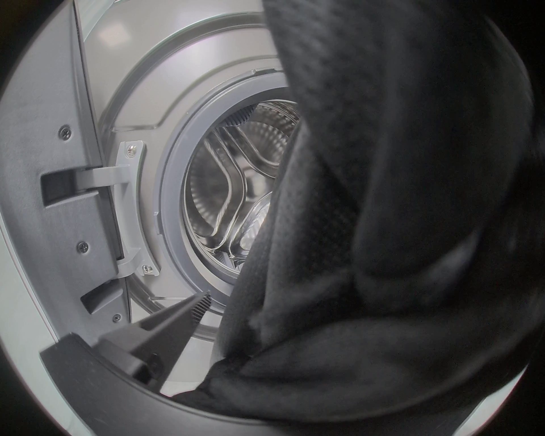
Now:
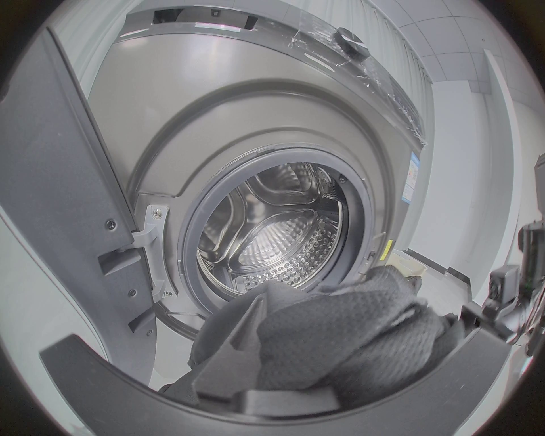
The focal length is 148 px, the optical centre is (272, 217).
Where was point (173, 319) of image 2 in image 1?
[159, 306]
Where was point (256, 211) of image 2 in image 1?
[256, 189]
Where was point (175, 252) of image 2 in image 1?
[151, 204]
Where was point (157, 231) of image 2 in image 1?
[129, 173]
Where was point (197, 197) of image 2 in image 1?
[179, 126]
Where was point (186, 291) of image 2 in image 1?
[170, 263]
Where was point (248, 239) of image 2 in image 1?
[249, 220]
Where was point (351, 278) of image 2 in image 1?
hidden
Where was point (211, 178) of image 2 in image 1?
[196, 102]
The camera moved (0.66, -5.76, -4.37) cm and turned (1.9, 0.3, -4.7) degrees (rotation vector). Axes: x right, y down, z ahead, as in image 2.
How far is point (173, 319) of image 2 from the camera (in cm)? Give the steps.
Match in image 1: (159, 306)
Lens distortion: too large to triangulate
Depth ≈ 17.8 cm
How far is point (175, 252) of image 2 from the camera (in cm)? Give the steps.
Match in image 1: (151, 204)
Lens distortion: too large to triangulate
Depth ≈ 15.2 cm
